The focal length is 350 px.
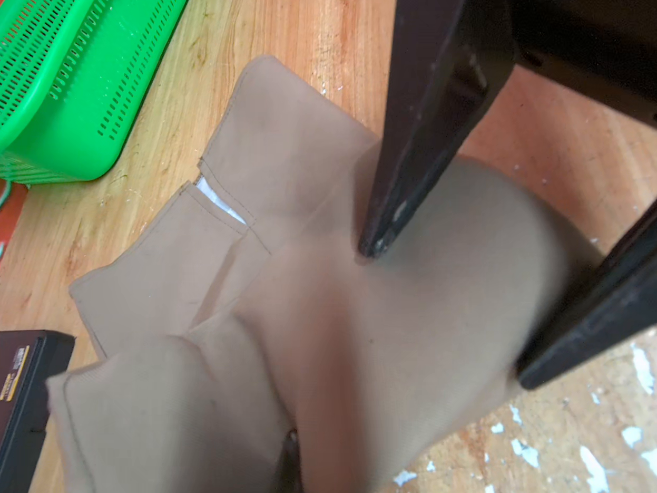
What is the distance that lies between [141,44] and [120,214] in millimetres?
181

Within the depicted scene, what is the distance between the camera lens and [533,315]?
0.312 ft

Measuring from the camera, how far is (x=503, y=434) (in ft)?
0.482

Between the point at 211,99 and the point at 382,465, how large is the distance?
1.096 feet

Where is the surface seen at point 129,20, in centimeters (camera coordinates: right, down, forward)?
(-20.5, -21.7, 36.2)

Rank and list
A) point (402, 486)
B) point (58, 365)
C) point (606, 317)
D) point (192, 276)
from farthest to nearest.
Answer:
1. point (58, 365)
2. point (192, 276)
3. point (402, 486)
4. point (606, 317)

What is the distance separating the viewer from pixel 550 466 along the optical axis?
137mm

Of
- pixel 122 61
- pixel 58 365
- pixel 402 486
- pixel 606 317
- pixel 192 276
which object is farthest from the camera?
pixel 122 61

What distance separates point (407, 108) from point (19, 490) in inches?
13.85

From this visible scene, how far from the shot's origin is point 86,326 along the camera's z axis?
287 mm

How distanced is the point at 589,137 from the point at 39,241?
0.498m

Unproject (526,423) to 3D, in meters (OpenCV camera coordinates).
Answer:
(0.080, 0.067, 0.145)

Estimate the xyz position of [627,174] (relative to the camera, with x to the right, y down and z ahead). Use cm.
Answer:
(13.5, -3.0, 16.2)

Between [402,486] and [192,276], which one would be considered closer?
[402,486]

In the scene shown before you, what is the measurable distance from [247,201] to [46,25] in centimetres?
47.1

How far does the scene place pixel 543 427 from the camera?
0.142m

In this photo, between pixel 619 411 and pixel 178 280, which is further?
pixel 178 280

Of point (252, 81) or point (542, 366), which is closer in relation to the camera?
point (542, 366)

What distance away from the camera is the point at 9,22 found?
1.479ft

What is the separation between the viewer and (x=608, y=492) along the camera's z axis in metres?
0.128

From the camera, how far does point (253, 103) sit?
286 mm

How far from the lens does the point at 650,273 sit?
0.232 ft

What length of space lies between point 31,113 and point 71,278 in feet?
0.454
